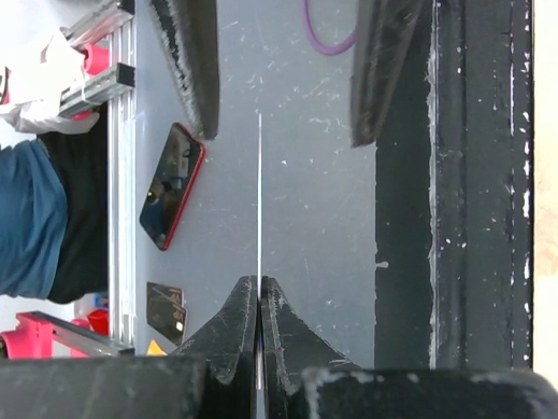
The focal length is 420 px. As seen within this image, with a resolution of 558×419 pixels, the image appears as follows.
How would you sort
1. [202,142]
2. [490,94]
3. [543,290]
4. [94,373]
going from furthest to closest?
[202,142]
[490,94]
[543,290]
[94,373]

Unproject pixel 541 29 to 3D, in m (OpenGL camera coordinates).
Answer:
(0.170, 0.116, -0.284)

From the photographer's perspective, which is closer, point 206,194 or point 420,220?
point 420,220

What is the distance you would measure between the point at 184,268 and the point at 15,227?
529 millimetres

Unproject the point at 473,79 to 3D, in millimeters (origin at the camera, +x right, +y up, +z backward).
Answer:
(138, 92, -309)

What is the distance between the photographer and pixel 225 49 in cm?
48.8

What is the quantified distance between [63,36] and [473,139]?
721 millimetres

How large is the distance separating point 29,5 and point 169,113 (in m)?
2.090

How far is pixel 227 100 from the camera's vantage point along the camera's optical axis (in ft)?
1.590

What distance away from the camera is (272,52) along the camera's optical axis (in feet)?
1.436

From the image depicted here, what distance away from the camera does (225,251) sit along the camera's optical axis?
478mm

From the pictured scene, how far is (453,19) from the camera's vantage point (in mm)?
320

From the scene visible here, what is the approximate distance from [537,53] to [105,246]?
90.2cm

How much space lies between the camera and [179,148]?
539mm

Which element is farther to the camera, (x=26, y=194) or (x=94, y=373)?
(x=26, y=194)

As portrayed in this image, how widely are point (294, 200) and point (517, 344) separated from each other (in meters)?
0.219

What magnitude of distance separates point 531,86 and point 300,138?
19.1 cm

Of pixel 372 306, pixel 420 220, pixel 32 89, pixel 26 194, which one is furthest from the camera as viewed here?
pixel 26 194

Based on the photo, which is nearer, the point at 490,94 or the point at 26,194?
the point at 490,94

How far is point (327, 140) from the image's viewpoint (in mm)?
388

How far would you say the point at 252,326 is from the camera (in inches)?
3.77

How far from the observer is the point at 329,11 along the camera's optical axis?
1.285 ft

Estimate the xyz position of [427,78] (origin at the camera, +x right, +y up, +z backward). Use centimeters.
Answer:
(11.2, 9.9, -32.8)
